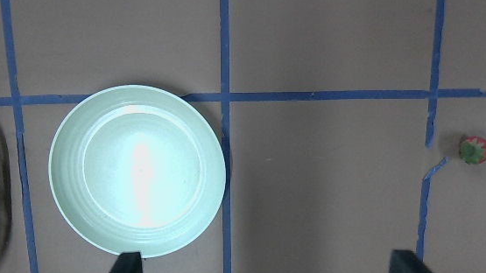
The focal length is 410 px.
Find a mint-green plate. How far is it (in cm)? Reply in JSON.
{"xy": [136, 167], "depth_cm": 47.6}
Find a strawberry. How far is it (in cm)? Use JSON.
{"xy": [475, 148], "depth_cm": 45.6}
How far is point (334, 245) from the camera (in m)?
0.504
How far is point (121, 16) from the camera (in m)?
0.448
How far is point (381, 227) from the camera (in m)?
0.500
